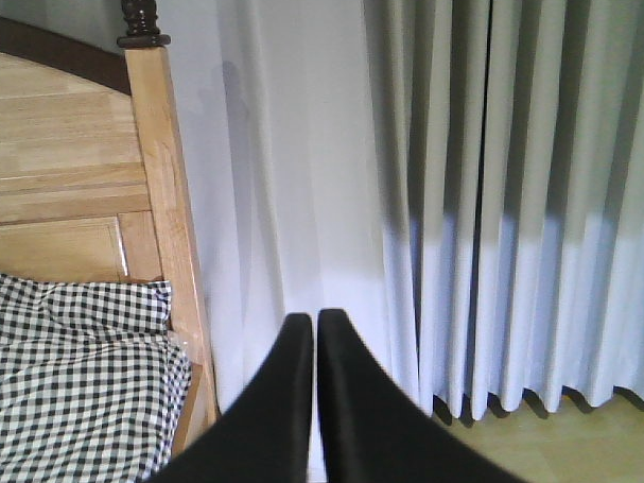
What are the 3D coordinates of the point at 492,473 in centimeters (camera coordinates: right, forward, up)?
(2.0, 6.3, -2.7)

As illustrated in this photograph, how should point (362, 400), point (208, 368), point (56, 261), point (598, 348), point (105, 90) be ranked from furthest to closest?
1. point (598, 348)
2. point (208, 368)
3. point (56, 261)
4. point (105, 90)
5. point (362, 400)

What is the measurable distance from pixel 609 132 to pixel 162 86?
40.26 inches

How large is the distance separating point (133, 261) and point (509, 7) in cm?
92.7

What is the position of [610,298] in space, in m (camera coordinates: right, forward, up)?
(0.735, 1.377, -0.145)

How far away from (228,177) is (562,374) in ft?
3.503

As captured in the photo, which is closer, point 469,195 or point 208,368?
point 208,368

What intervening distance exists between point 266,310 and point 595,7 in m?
0.964

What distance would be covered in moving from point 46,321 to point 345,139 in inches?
26.16

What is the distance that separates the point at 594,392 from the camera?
4.851ft

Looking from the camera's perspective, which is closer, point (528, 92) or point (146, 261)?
point (146, 261)

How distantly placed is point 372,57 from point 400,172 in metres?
0.261

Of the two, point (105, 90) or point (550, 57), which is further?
point (550, 57)

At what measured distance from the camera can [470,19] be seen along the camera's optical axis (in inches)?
43.83

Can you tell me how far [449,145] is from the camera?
124.6 centimetres

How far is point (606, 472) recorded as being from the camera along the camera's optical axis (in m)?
1.322

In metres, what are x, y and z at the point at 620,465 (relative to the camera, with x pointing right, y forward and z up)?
(0.730, 1.341, -0.548)

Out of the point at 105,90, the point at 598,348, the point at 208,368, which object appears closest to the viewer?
the point at 105,90

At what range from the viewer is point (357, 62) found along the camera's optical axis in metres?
1.046

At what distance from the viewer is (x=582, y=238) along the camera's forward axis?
51.82 inches

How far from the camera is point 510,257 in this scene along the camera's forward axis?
1.348 m

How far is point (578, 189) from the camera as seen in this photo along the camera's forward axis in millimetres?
1261

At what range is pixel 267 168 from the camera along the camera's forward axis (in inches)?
41.03
